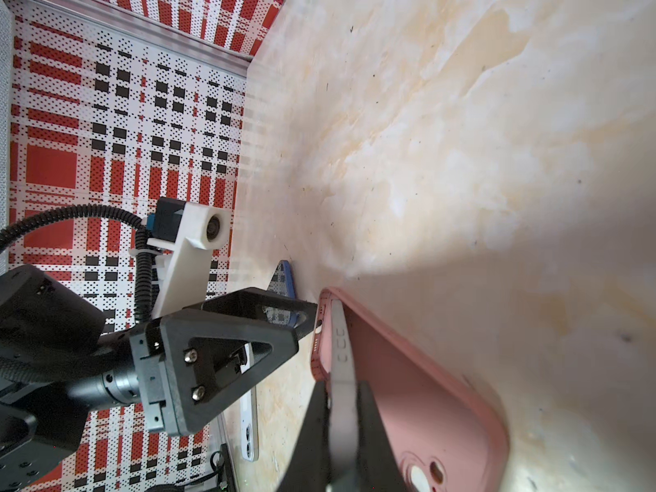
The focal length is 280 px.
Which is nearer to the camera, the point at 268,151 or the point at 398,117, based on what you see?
the point at 398,117

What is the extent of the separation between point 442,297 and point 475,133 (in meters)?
0.073

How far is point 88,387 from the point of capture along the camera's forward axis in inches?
8.35

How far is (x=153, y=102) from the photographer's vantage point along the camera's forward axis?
60.5 centimetres

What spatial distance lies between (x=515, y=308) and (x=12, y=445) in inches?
12.71

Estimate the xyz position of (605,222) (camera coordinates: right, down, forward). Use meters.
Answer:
(0.087, -0.007, 0.084)

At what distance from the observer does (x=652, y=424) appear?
74 mm

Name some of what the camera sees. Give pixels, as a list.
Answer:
- pink case (425, 405)

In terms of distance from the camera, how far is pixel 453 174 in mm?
133

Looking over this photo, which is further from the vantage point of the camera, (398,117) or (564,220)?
(398,117)

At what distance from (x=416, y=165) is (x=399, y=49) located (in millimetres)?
77

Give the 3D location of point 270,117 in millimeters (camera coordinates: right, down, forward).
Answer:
(-88, -187, 428)

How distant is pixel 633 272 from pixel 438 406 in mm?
89

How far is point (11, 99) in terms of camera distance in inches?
19.18

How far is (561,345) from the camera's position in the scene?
93 mm

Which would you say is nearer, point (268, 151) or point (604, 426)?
point (604, 426)

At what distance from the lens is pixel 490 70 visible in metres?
0.119

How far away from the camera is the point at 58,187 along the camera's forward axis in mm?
554
